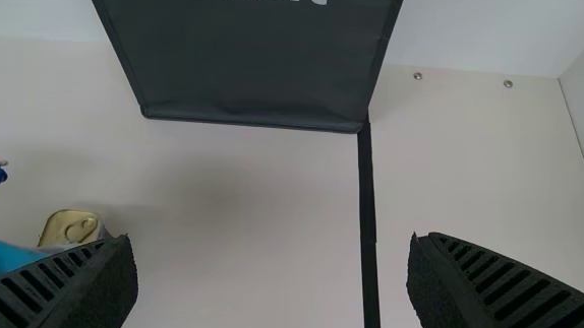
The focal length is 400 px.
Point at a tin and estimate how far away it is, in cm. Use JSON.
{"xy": [71, 227], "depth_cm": 40.8}
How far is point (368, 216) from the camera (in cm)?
49.0
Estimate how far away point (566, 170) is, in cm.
54.1
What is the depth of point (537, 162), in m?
0.54
